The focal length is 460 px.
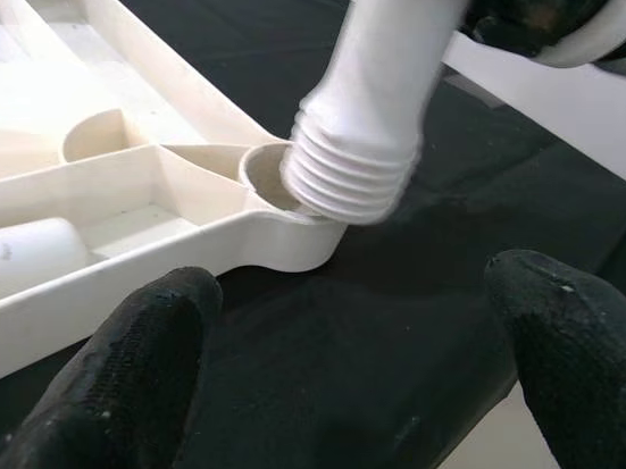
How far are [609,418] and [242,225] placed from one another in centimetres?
17.3

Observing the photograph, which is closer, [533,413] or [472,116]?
[533,413]

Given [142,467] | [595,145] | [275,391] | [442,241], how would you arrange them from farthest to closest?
[595,145]
[442,241]
[275,391]
[142,467]

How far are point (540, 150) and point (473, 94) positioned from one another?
0.333 ft

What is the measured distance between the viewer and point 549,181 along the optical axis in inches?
16.86

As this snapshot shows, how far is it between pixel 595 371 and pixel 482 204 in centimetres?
32.3

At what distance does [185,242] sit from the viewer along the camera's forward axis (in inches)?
7.78

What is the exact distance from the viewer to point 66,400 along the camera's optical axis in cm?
6.2

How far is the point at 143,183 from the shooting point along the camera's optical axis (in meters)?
0.247

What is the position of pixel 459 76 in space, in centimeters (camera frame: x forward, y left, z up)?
(52.6, -17.1, 18.4)

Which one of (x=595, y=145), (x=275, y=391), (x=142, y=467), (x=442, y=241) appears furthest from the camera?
(x=595, y=145)

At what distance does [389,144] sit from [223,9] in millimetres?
407

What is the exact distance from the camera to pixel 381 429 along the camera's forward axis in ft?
0.708

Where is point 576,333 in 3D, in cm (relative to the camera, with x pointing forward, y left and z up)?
(6.9, -4.0, -1.5)

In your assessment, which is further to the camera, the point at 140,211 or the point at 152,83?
the point at 152,83

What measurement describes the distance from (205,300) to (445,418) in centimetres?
18.2

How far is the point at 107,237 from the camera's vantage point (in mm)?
234

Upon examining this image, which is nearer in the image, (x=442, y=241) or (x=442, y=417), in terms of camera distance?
(x=442, y=417)

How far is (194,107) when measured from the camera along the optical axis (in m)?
0.317

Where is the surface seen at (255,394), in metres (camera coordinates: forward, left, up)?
(0.211, 0.026, -0.073)

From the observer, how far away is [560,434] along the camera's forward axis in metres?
0.073

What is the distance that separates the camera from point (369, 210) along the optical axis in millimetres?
210
